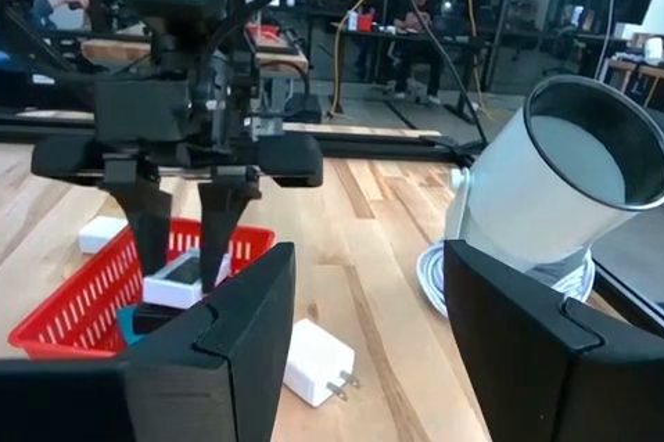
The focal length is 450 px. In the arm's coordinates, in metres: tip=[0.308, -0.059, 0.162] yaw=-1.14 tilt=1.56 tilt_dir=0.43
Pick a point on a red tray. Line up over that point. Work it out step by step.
Red tray: pixel (68, 330)
Spot straight below the gripper: below the picture
Gap right in the picture ≈ -0.167 m
Gap up in the picture ≈ 0.131 m
Picture right, in the arm's axes = (cos(yaw), sin(yaw)) = (cos(-1.14), sin(-1.14)) = (0.418, -0.909)
Picture up, in the arm's axes = (-sin(yaw), cos(yaw)) = (0.909, 0.418)
Move = gap right × picture right + gap up × picture up = -0.167 × (0.418, -0.909) + 0.131 × (0.909, 0.418) = (0.049, 0.207) m
Target = tip + move = (0.308, -0.059) + (0.049, 0.207) = (0.357, 0.148) m
Length of the move = √(0.049² + 0.207²) = 0.213 m
Lined up before the move (within 0.02 m)? 0.213 ≥ 0.02, so no
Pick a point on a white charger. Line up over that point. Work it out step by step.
White charger: pixel (320, 356)
Spot straight below the gripper: below the picture
Gap right in the picture ≈ -0.010 m
Gap up in the picture ≈ 0.134 m
Picture right, in the arm's axes = (cos(yaw), sin(yaw)) = (cos(-1.14), sin(-1.14)) = (0.418, -0.909)
Picture up, in the arm's axes = (-sin(yaw), cos(yaw)) = (0.909, 0.418)
Move = gap right × picture right + gap up × picture up = -0.010 × (0.418, -0.909) + 0.134 × (0.909, 0.418) = (0.118, 0.065) m
Target = tip + move = (0.308, -0.059) + (0.118, 0.065) = (0.426, 0.006) m
Length of the move = √(0.118² + 0.065²) = 0.135 m
Lined up before the move (within 0.02 m)? 0.135 ≥ 0.02, so no
